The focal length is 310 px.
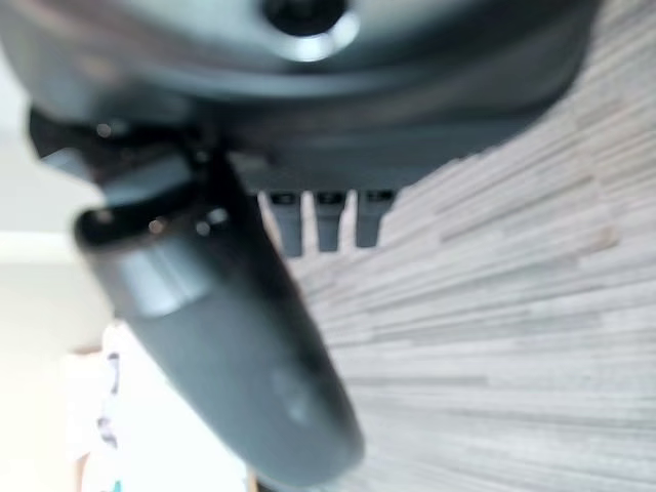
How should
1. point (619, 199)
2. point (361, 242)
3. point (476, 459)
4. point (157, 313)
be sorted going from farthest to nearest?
point (476, 459)
point (619, 199)
point (361, 242)
point (157, 313)

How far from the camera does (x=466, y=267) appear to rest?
68.3 centimetres

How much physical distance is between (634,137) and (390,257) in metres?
0.521

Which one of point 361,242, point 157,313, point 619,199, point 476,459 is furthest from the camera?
point 476,459

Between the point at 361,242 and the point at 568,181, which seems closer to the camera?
the point at 361,242

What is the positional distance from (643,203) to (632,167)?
57 mm

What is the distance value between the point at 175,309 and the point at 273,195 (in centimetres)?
6.9

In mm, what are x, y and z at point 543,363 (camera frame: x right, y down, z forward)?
(393, 194, 562)

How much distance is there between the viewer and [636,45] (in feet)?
1.508

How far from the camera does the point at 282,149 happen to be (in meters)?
0.061

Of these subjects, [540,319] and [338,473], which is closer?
[338,473]

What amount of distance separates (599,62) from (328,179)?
68.1cm

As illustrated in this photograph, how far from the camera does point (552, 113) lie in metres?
0.552

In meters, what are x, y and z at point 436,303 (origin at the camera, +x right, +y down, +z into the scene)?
(0.262, 0.114, 0.745)

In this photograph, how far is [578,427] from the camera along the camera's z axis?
51.5cm

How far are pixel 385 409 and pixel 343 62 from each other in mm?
967

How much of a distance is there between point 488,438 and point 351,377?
0.435 metres

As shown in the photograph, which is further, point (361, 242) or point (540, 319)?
point (540, 319)

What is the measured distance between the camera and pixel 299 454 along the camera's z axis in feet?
0.240

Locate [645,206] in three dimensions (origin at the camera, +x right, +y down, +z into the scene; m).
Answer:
(0.473, -0.075, 0.455)

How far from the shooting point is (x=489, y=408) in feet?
2.116

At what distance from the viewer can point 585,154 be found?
1.683 ft

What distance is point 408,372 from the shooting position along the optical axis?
812 millimetres
